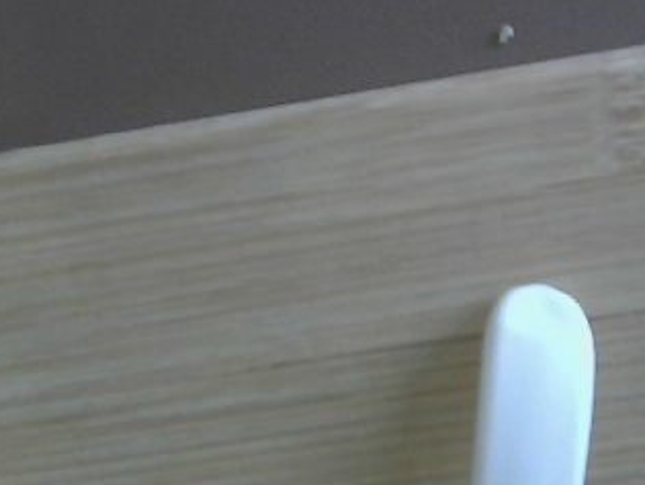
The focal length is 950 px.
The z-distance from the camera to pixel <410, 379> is 153 mm.
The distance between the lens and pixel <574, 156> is 145 mm.
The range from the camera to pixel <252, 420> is 158 mm.
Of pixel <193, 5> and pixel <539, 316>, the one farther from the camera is pixel <193, 5>.
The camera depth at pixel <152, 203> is 156 mm.
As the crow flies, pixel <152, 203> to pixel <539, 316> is 64 mm.
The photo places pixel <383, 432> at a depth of 155 mm.
